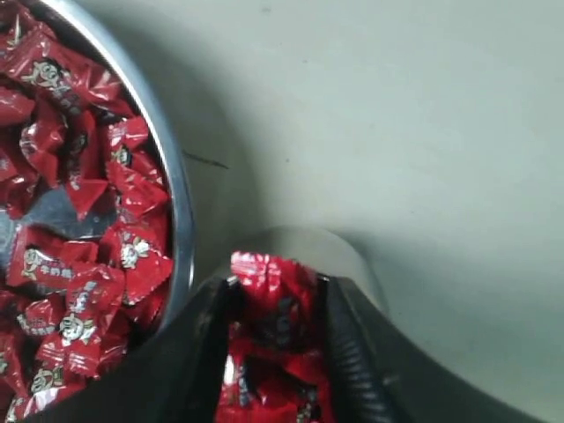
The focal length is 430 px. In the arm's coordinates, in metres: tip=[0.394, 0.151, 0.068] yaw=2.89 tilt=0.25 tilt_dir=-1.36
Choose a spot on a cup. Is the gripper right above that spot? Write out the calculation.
Cup: pixel (357, 256)
Where the gripper would land: (278, 308)
Error right in the picture ≈ 0.028 m
Error up in the picture ≈ -0.007 m (measured parallel to the ground, though from here the point appears above the landing spot)
Picture right, in the arm's axes = (cos(yaw), sin(yaw)) = (cos(2.89), sin(2.89)) = (-0.969, 0.249)
Picture up, in the arm's axes = (-sin(yaw), cos(yaw)) = (-0.249, -0.969)
Move = error right * picture right + error up * picture up = 0.028 * (-0.969, 0.249) + (-0.007) * (-0.249, -0.969) = (-0.025, 0.014) m
New position = tip + move = (0.394, 0.151) + (-0.025, 0.014) = (0.369, 0.165) m
Length of the move = sqrt((-0.025)^2 + 0.014^2) = 0.029 m
Lined up (within 0.02 m)? 0.029 >= 0.02, so no
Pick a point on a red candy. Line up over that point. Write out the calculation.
Red candy: pixel (269, 274)
Where the gripper would land: (278, 308)
Error right in the picture ≈ -0.002 m
Error up in the picture ≈ 0.012 m
Picture right, in the arm's axes = (cos(yaw), sin(yaw)) = (cos(2.89), sin(2.89)) = (-0.969, 0.249)
Picture up, in the arm's axes = (-sin(yaw), cos(yaw)) = (-0.249, -0.969)
Move = error right * picture right + error up * picture up = -0.002 * (-0.969, 0.249) + 0.012 * (-0.249, -0.969) = (-0.001, -0.012) m
New position = tip + move = (0.394, 0.151) + (-0.001, -0.012) = (0.393, 0.139) m
Length of the move = sqrt((-0.001)^2 + (-0.012)^2) = 0.012 m
Already lined up (within 0.02 m)? 0.012 < 0.02, so yes
